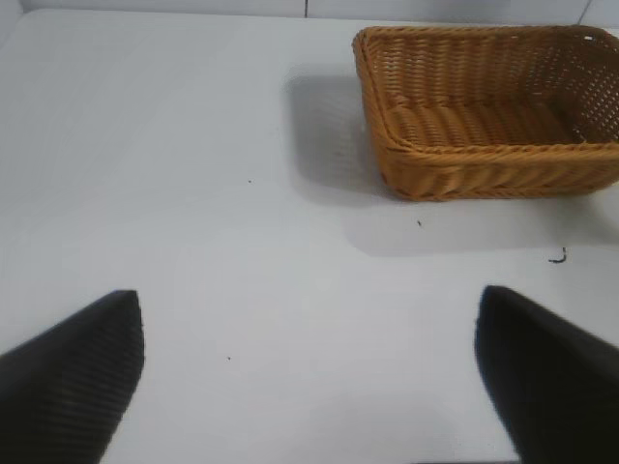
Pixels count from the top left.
| the spot at pixel x=542, y=39 camera distance | 52.9 centimeters. |
| line length the basket at pixel x=484, y=107 to the spot at pixel x=95, y=134 | 41.6 centimeters. |
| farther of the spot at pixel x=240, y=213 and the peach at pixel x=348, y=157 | Peach not found. |
| closer to camera (the spot at pixel x=562, y=60 vs the spot at pixel x=244, y=333) | The spot at pixel x=244, y=333. |
